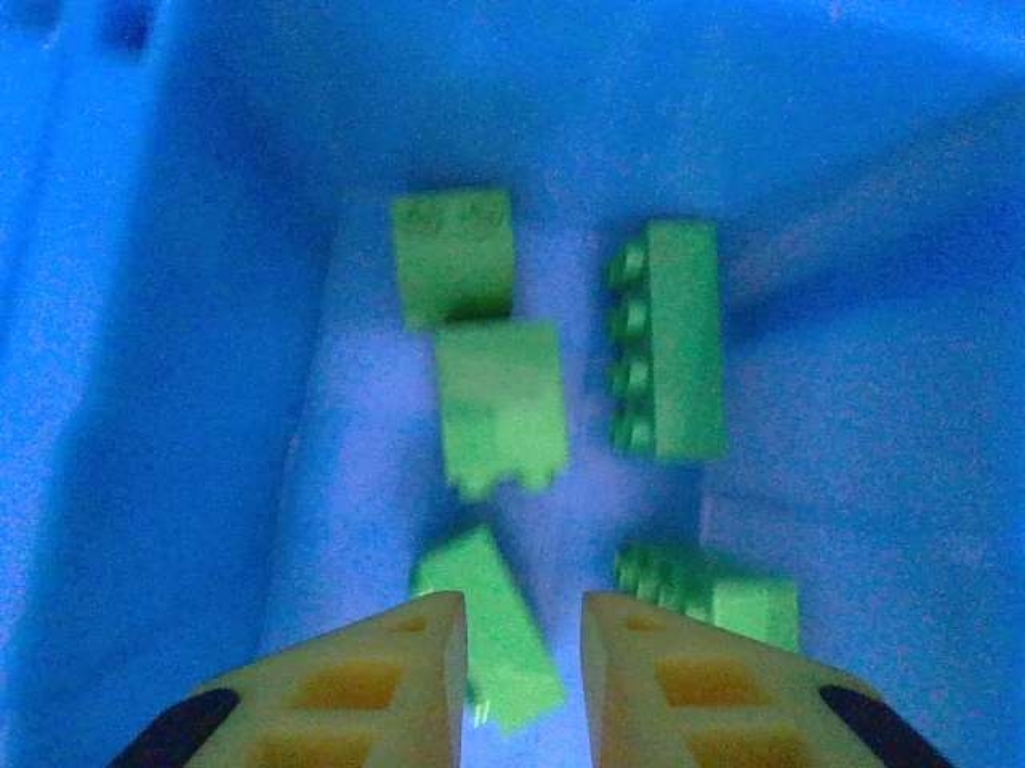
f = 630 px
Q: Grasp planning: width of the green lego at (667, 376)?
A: ~2.8 centimetres
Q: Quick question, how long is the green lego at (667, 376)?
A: ~6.4 centimetres
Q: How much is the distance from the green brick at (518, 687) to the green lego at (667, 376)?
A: ~8.7 centimetres
